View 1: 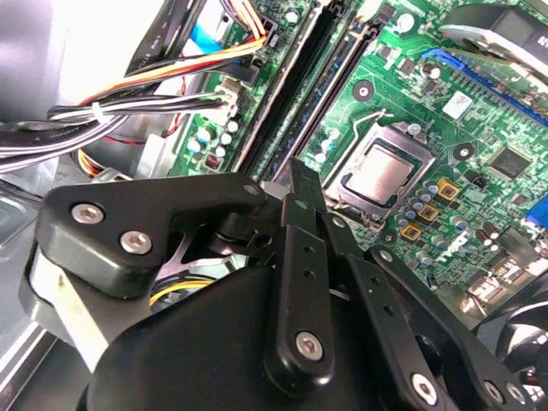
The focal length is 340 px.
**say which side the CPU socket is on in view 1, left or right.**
Right

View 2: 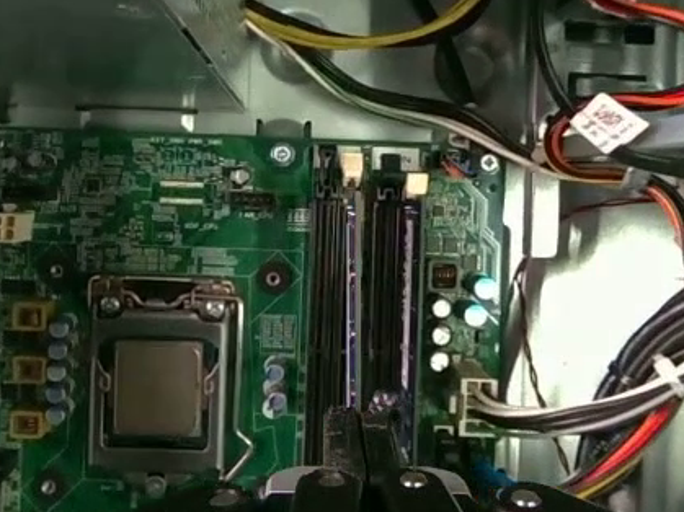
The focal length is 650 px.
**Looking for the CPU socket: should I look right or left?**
Left

